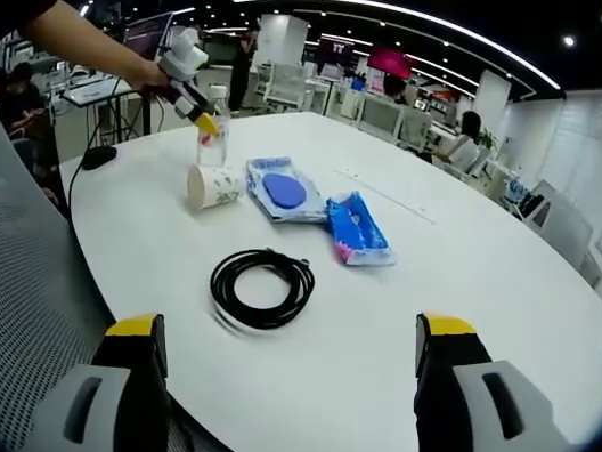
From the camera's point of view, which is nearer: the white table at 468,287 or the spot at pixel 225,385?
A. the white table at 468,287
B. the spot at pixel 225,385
B
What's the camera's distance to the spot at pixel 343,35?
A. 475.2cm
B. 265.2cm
A
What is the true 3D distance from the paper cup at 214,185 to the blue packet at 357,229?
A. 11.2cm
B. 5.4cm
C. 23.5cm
C
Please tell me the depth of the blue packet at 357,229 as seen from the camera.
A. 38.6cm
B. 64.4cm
A
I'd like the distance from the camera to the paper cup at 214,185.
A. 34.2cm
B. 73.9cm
A
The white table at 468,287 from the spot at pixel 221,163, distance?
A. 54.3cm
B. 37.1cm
A
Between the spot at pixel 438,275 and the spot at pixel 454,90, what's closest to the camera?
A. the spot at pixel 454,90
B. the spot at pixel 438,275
B
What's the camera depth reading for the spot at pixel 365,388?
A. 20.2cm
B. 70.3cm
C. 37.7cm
A
